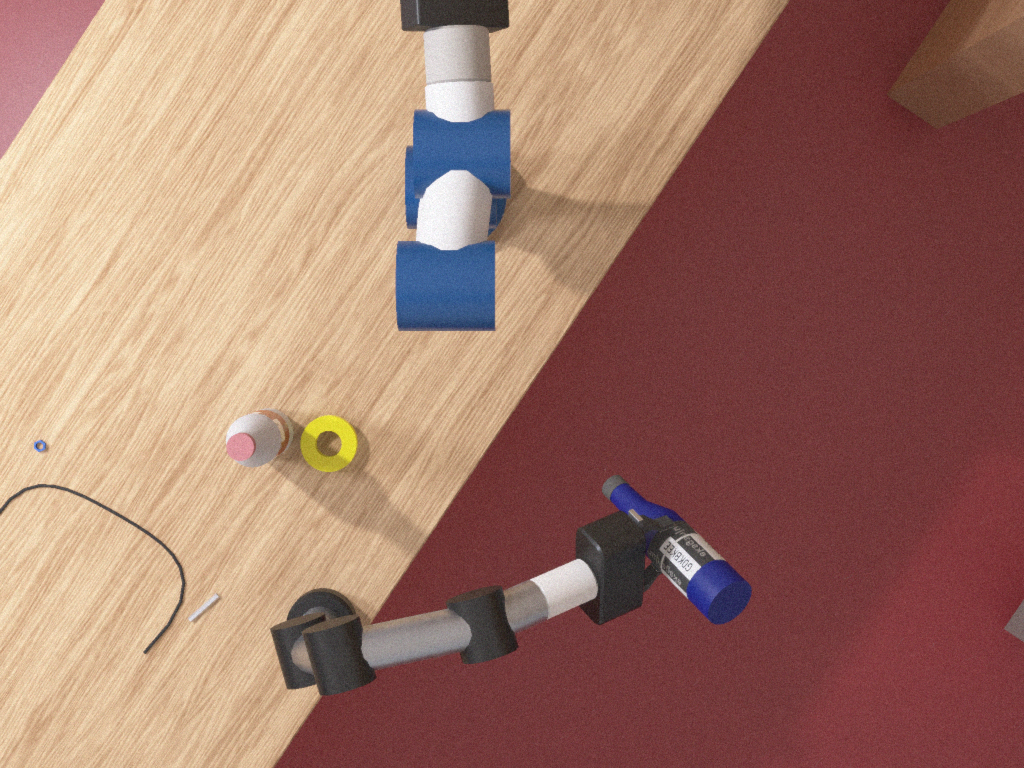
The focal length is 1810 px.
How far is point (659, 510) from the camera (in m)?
2.074
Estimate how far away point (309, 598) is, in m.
2.171
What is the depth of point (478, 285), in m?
1.791
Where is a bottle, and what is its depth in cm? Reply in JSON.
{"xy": [686, 558], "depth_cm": 201.7}
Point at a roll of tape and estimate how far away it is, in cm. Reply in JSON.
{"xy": [313, 450], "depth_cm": 218.0}
